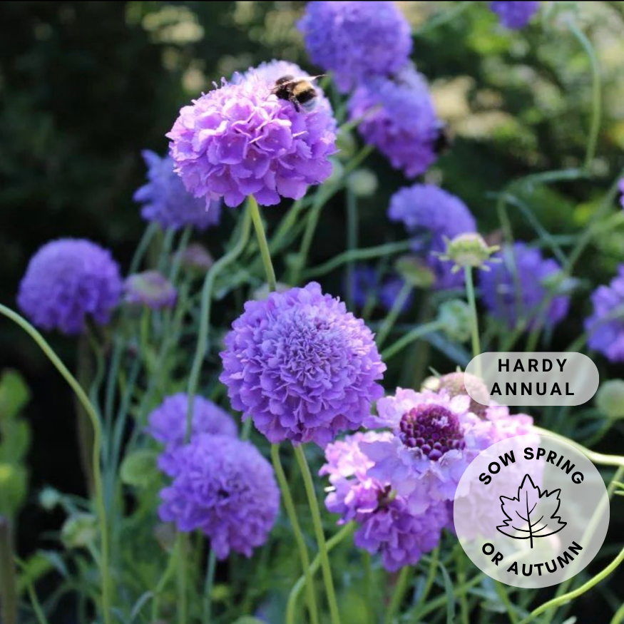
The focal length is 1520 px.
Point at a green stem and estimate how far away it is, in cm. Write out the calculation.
Pixel: (207, 314)
Opposite edges: (185, 438), (247, 209)
Span in pixels = sqrt((247 - 185)^2 + (438 - 209)^2) = 237 px
True span: about 8.8 cm
Distance from the camera = focal length * true span / span in pixels = 1520 * 8.8 / 237 = 56.4 cm
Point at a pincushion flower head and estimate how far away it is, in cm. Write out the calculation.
Pixel: (252, 141)
Opposite edges: (170, 150), (335, 133)
Span in pixels = sqrt((335 - 170)^2 + (150 - 133)^2) = 166 px
True span: about 5.0 cm
Distance from the camera = focal length * true span / span in pixels = 1520 * 5.0 / 166 = 45.8 cm
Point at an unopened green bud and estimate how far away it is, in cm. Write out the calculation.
Pixel: (468, 252)
Opposite edges: (440, 256), (498, 249)
Span in pixels = sqrt((498 - 440)^2 + (256 - 249)^2) = 58 px
True span: about 2.2 cm
Distance from the camera = focal length * true span / span in pixels = 1520 * 2.2 / 58 = 57.7 cm
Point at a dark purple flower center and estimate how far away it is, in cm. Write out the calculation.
Pixel: (431, 430)
Opposite edges: (400, 422), (465, 443)
Span in pixels = sqrt((465 - 400)^2 + (443 - 422)^2) = 68 px
True span: about 2.1 cm
Distance from the camera = focal length * true span / span in pixels = 1520 * 2.1 / 68 = 46.9 cm
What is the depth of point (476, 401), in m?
0.507
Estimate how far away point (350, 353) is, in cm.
46.2
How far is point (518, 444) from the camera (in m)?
0.495
